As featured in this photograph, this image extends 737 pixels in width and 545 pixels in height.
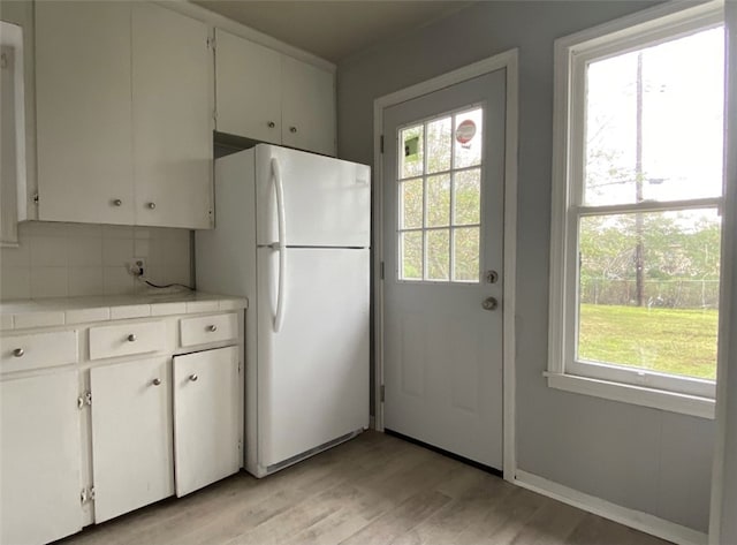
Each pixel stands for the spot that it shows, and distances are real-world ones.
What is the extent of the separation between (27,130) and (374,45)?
1.89 metres

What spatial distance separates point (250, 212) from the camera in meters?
2.07

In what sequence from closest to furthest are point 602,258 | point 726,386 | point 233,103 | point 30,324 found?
point 726,386 < point 30,324 < point 602,258 < point 233,103

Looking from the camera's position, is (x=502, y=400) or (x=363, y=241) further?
(x=363, y=241)

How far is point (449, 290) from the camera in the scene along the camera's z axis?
7.45 ft

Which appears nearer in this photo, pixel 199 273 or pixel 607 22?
pixel 607 22

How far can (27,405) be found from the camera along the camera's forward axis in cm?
149

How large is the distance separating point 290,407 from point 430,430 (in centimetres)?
83

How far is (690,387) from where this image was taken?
62.6 inches

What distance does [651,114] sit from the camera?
1.69 m

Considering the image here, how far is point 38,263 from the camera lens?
6.57 feet

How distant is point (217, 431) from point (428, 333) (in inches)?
47.7

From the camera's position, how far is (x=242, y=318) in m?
2.11

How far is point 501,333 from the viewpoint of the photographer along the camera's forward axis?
2072mm

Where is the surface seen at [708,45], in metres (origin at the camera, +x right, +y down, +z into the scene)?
(1.27, -0.85, 1.56)

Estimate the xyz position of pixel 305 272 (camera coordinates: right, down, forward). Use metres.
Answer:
(-0.33, 0.00, 2.16)

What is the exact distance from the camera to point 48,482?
154 cm

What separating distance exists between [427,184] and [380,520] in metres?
1.69

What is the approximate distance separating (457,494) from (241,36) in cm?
266

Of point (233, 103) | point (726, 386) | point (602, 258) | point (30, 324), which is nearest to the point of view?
point (726, 386)

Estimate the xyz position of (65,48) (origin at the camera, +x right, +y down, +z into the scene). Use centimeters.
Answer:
(-131, -97, 180)

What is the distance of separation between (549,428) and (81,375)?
79.1 inches

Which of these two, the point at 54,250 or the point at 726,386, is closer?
the point at 726,386
